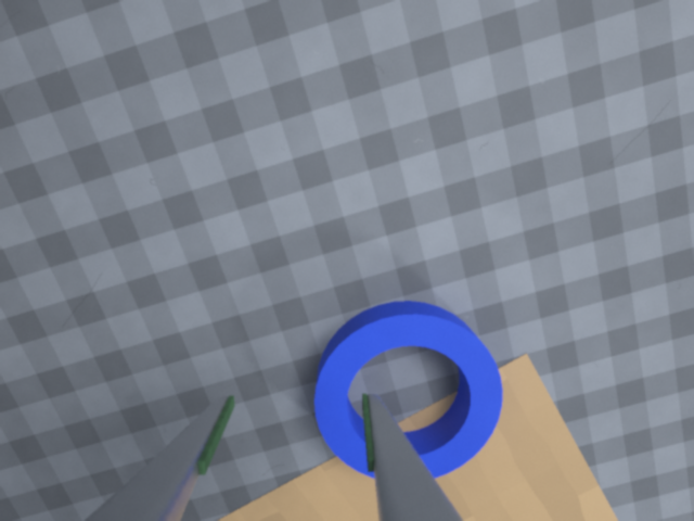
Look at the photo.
**Distance of pixel [529, 122] from the lens? Tell me briefly.**
Looks like 228 mm.

**Out of pixel [576, 40] and pixel [43, 474], which is closer in? Tell me briefly.**
Pixel [576, 40] is nearer the lens.

**Give me the range from the camera to pixel [513, 397]. Tell me briefly.**
269 mm or so.

**Range to pixel [60, 121]? Tell me briefly.**
Its depth is about 224 mm.

**What distance is pixel [368, 16] from the camera at? Tell me briefly.**
That's 214 mm.

**How far away does pixel [217, 39] sit from the point where this was shot? Tell me briefly.**
215 mm or so.

